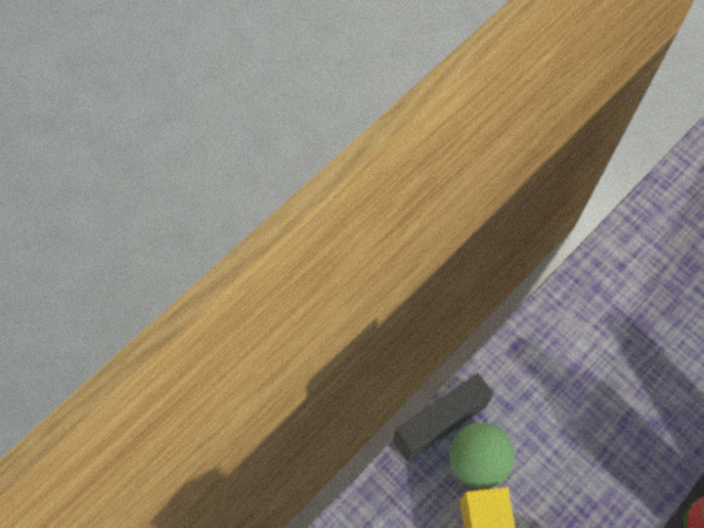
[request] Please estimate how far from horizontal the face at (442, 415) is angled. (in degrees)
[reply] 0
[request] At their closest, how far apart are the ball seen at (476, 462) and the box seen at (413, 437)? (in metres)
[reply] 0.008
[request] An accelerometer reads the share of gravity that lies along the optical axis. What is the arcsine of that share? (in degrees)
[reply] 68
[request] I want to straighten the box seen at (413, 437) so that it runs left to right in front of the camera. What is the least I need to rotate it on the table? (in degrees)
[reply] 35
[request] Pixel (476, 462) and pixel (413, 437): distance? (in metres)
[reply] 0.071
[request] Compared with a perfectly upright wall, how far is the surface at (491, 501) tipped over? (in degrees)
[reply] 90
